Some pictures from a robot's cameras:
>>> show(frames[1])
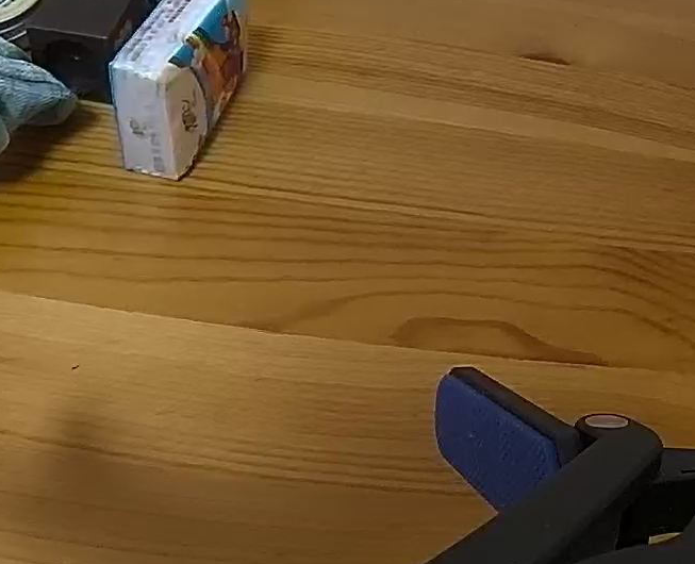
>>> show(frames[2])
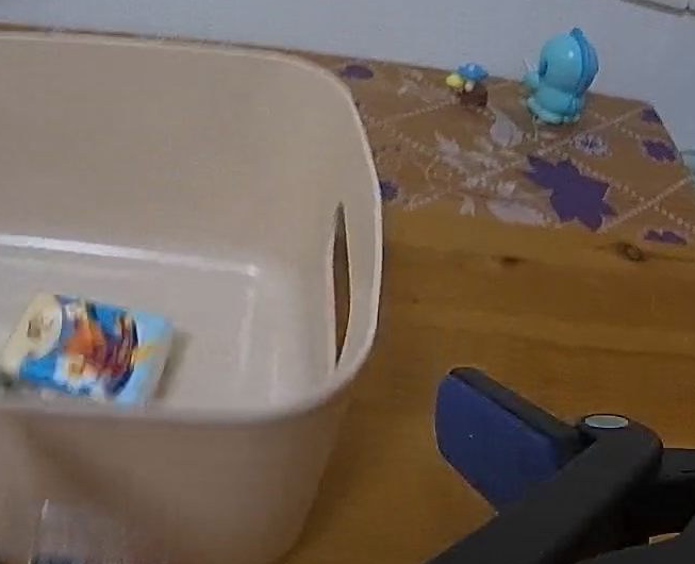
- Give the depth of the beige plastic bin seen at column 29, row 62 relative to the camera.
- 0.329 meters
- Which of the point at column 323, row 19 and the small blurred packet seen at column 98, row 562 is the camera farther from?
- The point at column 323, row 19
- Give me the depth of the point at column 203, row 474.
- 0.207 meters
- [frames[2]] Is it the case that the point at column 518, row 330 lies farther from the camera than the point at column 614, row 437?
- Yes
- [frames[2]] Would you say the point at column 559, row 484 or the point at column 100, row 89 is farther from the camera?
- The point at column 100, row 89
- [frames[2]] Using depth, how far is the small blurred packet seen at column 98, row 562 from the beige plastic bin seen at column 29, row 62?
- 0.220 meters
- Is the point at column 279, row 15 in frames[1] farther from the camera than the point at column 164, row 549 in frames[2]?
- Yes
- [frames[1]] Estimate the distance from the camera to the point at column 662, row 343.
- 0.252 meters
